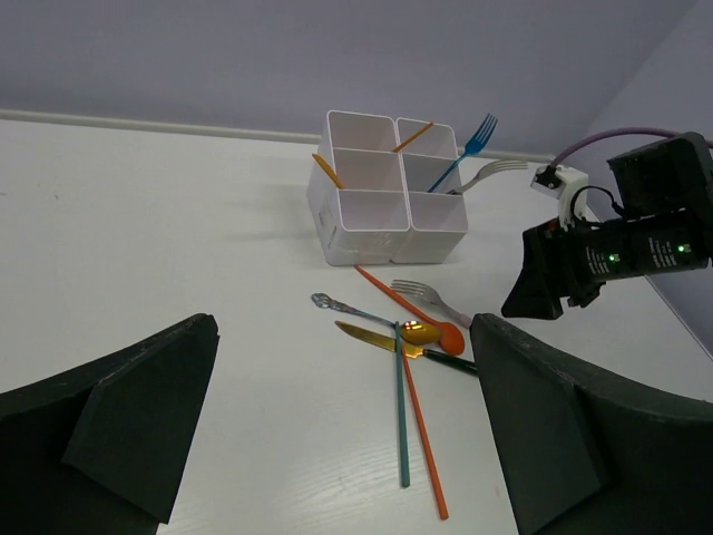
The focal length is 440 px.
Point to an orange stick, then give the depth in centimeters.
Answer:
[423,440], 45.1 centimeters

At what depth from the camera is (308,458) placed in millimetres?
406

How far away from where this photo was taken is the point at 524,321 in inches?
24.22

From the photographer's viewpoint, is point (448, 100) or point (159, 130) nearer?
point (159, 130)

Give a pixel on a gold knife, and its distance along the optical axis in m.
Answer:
(373, 338), 0.512 m

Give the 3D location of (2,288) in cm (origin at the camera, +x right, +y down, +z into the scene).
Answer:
(-34.0, 1.4, 41.0)

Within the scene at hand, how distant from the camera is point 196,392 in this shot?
0.134 m

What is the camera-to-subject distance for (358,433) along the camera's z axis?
437mm

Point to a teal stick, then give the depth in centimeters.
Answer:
[401, 414], 46.2 centimeters

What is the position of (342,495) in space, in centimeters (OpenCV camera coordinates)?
(-1.6, 20.2, 39.5)

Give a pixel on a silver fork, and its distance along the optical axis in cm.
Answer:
(490, 172), 58.6 cm

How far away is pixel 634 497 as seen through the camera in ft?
0.207

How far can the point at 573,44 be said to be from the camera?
0.741 metres

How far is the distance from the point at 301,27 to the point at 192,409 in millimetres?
595

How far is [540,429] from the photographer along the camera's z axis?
9.3 centimetres

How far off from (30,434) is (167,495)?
0.186 feet

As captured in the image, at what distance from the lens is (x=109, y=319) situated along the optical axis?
0.425m

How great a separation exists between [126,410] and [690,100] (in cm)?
97.7

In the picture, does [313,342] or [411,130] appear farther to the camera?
[411,130]

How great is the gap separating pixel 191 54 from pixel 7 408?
621 millimetres

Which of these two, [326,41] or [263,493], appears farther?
[326,41]
